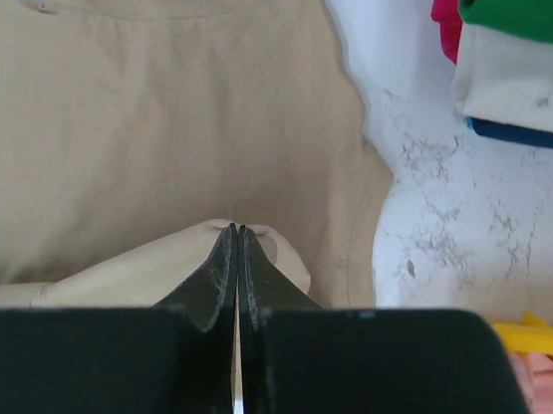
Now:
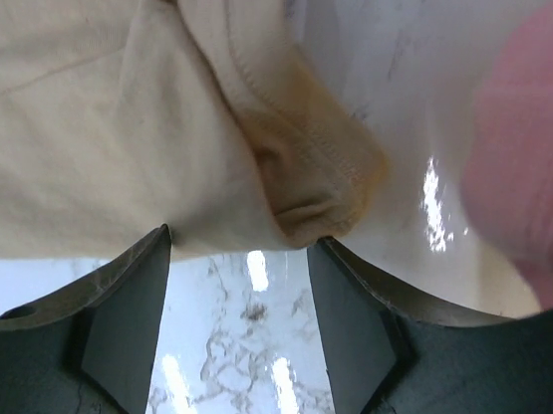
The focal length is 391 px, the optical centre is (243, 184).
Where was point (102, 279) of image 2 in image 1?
on the gripper
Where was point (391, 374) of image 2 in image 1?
on the gripper
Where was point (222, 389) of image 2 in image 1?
out of view
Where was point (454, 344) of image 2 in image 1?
on the gripper
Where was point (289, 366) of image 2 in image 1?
out of view
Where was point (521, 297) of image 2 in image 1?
out of view
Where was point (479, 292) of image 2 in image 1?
out of view
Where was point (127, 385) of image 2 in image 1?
on the gripper
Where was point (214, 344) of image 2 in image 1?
out of view
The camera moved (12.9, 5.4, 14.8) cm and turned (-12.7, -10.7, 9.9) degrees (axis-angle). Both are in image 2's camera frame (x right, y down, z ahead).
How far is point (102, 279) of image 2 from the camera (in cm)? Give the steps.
In image 1: it moves with the camera, so can't triangulate
Depth by eye ≈ 9.6 cm
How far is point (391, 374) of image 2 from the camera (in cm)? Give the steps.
In image 1: it moves with the camera, so can't triangulate
Depth by eye ≈ 6.8 cm
